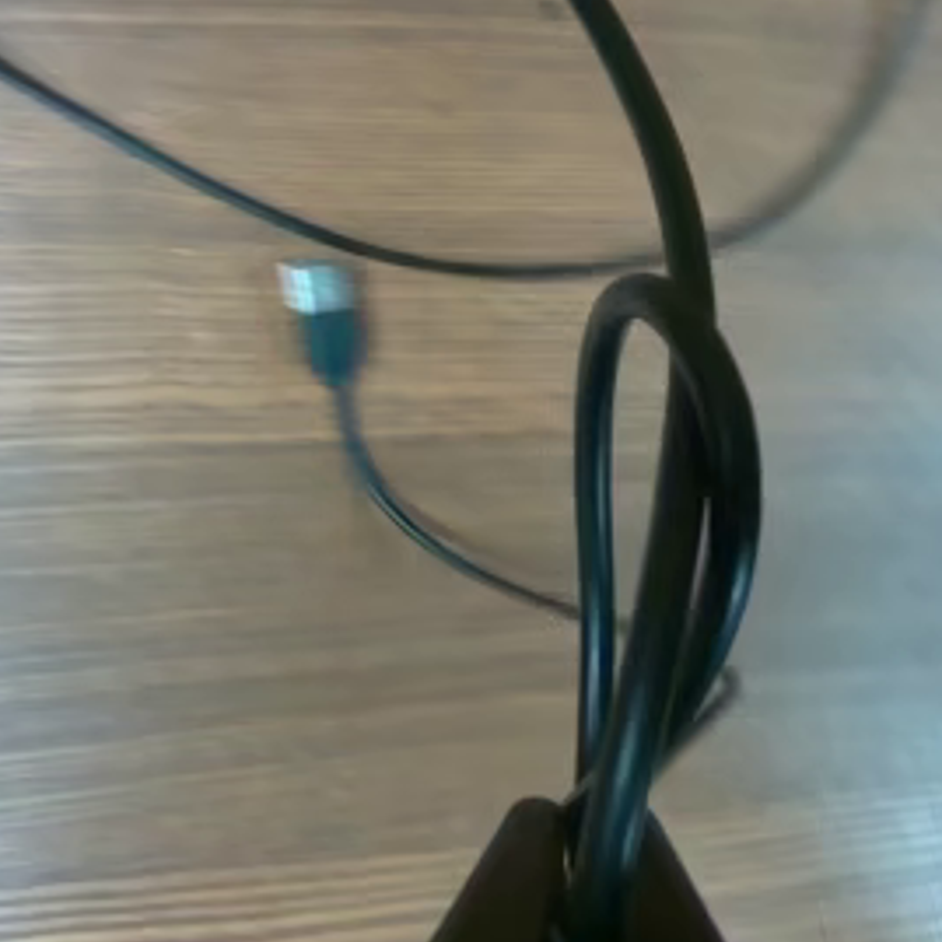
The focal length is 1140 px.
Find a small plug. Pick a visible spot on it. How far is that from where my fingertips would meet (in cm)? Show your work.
Where the fingertips would meet: pixel (582, 859), depth ~ 9.5 cm
Small plug: pixel (316, 281), depth ~ 29.8 cm
Forward = object depth - fingertip depth = 29.8 - 9.5 = 20.3 cm
Right of the fingertips ~ -7.2 cm
Down from the fingertips ~ -8.0 cm
Straight-line distance = sqrt(forward**2 + right**2 + down**2) = sqrt(20.3**2 + (-7.2)**2 + (-8.0)**2) = 23.0 cm
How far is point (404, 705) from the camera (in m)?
0.326
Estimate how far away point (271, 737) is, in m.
0.315
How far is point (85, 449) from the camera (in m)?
0.288
